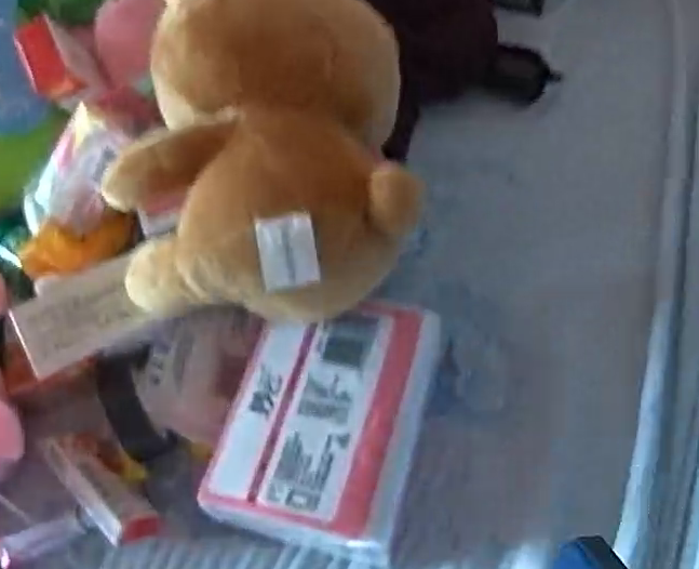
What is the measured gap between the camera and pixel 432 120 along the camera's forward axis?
40.0 cm

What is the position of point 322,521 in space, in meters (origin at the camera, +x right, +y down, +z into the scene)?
(-0.009, 0.092, 0.246)

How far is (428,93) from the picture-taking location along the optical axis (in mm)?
395

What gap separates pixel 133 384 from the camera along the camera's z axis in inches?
11.00

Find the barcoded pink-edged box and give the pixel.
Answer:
(322,428)

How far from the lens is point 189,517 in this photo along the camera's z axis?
0.281 m

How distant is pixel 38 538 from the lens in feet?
0.872

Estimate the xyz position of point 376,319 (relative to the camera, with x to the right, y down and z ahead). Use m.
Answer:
(0.012, 0.015, 0.290)

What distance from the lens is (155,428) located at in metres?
0.278

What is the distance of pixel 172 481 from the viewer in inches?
11.46

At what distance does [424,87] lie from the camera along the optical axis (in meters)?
0.390
